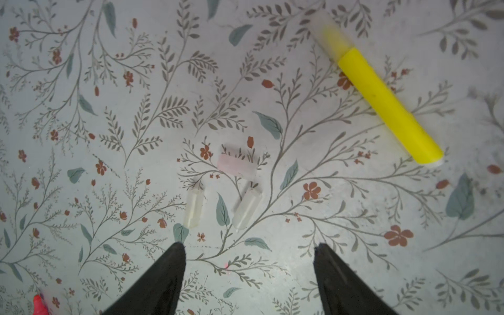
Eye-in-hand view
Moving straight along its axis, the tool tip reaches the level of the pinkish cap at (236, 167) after 79 millimetres.
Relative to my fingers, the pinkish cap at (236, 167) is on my left.
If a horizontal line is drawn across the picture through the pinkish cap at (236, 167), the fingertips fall below it.
